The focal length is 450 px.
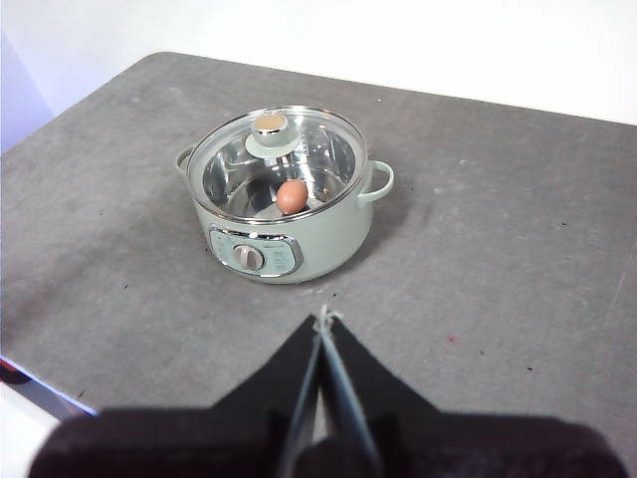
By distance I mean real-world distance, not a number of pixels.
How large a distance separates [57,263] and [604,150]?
34.73 inches

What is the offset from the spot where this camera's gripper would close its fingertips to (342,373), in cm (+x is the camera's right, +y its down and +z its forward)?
(0.4, 0.2, -4.1)

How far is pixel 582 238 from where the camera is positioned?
62.2 centimetres

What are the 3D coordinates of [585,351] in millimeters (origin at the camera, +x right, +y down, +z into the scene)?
(295, 129, 514)

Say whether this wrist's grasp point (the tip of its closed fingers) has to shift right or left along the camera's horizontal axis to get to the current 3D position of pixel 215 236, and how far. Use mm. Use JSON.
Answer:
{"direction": "left", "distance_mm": 138}

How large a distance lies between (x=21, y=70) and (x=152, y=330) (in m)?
1.325

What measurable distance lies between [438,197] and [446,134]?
16.5 centimetres

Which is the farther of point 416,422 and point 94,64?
point 94,64

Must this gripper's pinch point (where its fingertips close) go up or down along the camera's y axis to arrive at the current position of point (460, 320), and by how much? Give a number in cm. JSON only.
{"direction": "down", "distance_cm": 7.6}

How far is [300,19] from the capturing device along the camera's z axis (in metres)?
0.932

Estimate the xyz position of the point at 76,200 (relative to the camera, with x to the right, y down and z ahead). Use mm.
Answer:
(-431, -64, 776)

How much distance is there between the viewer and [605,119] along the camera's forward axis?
31.18 inches

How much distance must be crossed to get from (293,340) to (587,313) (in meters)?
0.549

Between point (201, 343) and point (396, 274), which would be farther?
point (396, 274)

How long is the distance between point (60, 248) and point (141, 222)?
12.6cm

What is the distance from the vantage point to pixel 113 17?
1.151 meters

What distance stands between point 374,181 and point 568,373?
34.7 centimetres

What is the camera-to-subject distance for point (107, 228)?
2.373 feet

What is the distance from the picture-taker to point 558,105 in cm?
81.9

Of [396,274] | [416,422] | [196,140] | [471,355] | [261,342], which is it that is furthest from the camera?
[196,140]

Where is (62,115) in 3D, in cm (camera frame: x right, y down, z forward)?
(-57.1, -26.5, 97.5)

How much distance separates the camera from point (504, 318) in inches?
21.72

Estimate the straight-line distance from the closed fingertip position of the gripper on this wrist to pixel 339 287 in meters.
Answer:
0.477

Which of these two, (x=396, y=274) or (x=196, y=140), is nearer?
(x=396, y=274)

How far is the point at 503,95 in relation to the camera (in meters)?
0.853

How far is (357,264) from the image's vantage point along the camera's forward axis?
24.83 inches

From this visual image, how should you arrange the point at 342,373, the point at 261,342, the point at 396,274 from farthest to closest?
the point at 396,274
the point at 261,342
the point at 342,373
